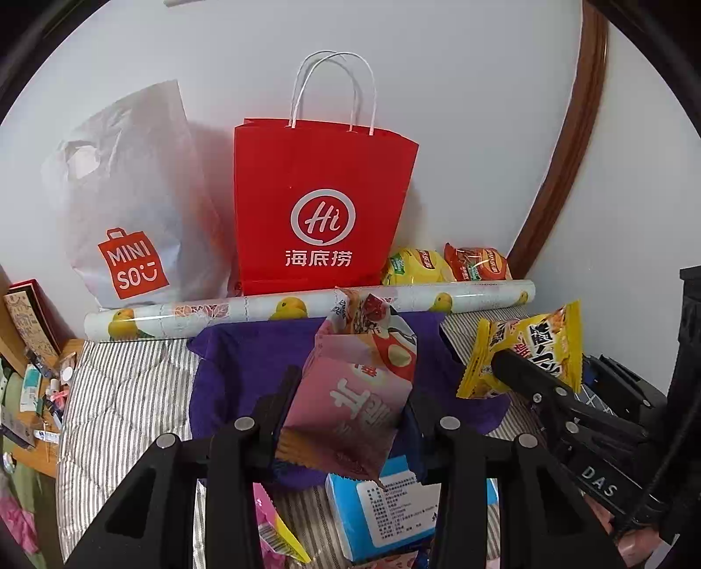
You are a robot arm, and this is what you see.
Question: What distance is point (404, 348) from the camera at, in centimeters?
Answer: ~10.7cm

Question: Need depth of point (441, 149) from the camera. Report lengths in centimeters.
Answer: ~40.8cm

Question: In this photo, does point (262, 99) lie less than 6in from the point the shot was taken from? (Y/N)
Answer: N

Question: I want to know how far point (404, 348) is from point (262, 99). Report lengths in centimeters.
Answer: ~37.9cm

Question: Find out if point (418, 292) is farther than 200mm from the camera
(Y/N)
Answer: Y

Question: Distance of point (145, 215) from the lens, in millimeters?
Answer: ~227mm

